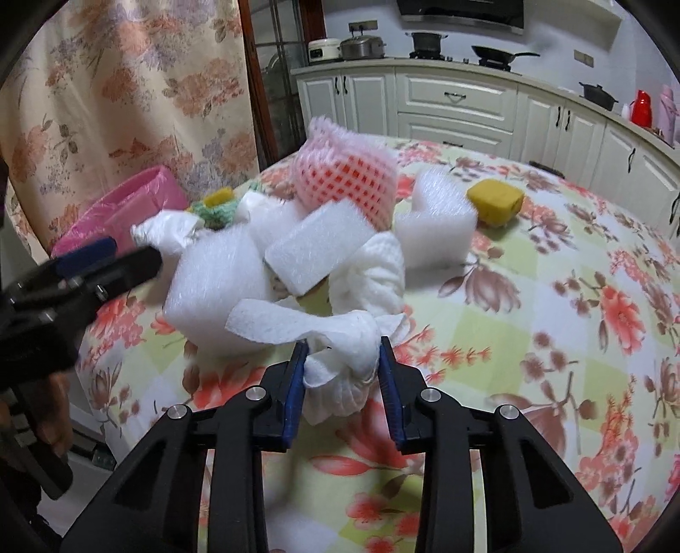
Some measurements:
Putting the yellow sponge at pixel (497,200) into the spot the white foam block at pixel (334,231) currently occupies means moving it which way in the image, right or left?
left
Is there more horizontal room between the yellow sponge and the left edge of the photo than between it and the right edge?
yes
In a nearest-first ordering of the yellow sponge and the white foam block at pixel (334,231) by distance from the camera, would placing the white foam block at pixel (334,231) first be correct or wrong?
correct
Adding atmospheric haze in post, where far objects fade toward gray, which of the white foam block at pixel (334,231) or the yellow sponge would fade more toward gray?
the yellow sponge
